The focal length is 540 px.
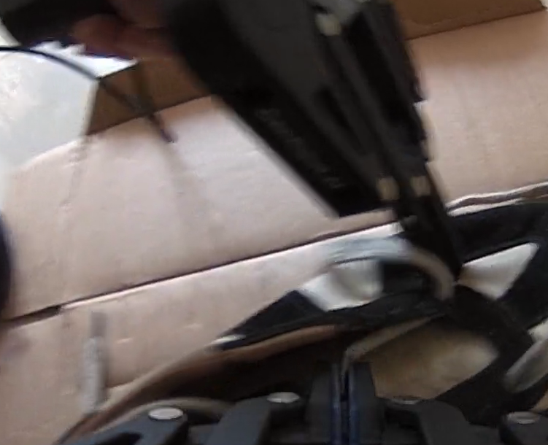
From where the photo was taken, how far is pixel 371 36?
0.181 m

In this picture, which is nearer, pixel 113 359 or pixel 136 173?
pixel 113 359

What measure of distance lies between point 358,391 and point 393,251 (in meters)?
0.091

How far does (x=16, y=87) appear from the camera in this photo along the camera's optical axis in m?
0.432

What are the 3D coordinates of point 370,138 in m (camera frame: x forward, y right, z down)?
(0.151, 0.027, -0.024)

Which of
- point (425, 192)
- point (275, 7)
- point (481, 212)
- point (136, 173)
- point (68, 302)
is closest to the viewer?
point (275, 7)

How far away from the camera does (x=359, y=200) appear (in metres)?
0.153

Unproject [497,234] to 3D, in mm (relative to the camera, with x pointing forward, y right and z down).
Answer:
(204, 88, 4)

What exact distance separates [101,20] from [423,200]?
124 millimetres

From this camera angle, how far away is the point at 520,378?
6.24 inches

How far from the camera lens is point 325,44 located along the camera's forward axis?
0.480 feet

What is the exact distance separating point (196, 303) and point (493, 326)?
14.8 centimetres

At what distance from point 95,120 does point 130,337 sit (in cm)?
16.2

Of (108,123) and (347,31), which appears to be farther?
(108,123)

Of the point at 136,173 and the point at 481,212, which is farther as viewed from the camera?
the point at 136,173

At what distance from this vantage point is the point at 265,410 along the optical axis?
0.094 metres

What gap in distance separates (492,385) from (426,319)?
0.115 ft

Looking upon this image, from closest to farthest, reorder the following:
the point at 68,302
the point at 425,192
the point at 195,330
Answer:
the point at 425,192, the point at 195,330, the point at 68,302

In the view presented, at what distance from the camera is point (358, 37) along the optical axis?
18.2 centimetres

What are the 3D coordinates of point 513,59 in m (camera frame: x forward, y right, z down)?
(0.292, 0.140, -0.099)

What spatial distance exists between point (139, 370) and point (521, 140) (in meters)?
0.230

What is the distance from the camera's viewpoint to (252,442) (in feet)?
0.261

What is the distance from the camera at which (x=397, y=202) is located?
6.78 inches
